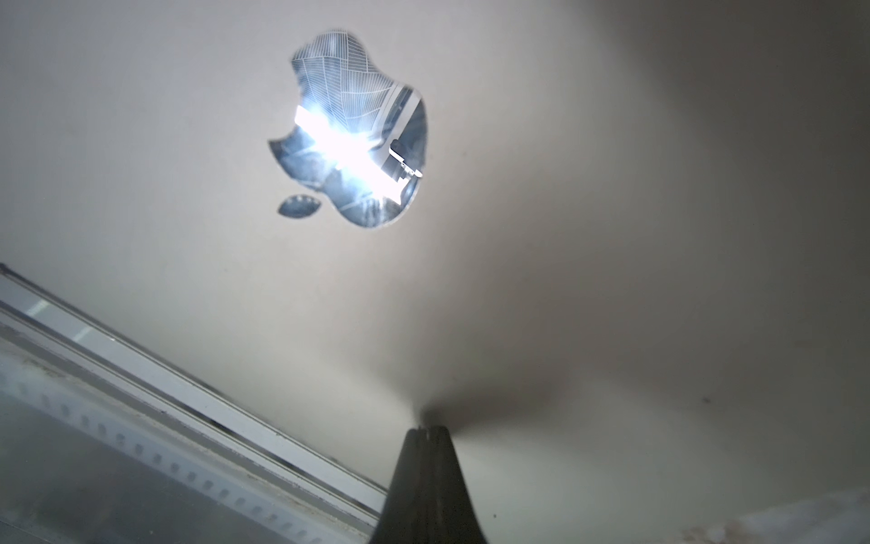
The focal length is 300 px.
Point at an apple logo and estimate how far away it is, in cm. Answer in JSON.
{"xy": [354, 137], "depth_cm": 6.0}
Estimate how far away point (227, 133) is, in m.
0.06
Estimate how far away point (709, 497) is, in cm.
9.6
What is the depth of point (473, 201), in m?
0.06
